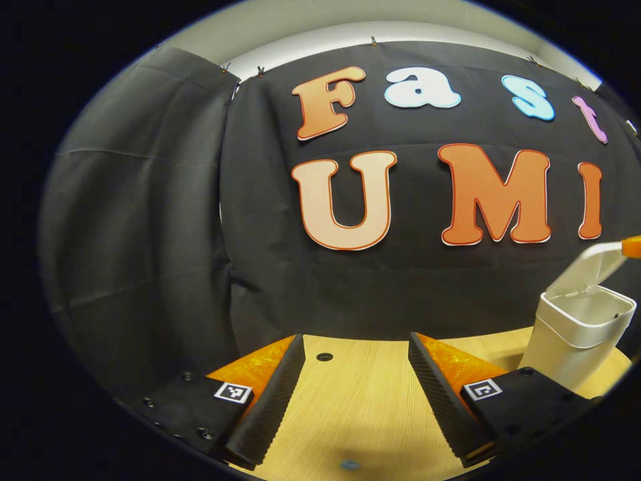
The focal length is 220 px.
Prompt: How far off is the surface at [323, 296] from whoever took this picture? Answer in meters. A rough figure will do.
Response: about 0.60 meters

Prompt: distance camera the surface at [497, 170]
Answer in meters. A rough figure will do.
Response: about 0.40 meters

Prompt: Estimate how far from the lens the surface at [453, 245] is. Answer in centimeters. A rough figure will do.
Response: about 46 centimeters

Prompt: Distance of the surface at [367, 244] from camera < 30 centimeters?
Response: no

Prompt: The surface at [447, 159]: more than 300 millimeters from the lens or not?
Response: yes

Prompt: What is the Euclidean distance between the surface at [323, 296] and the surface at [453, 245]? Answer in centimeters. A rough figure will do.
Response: about 39 centimeters

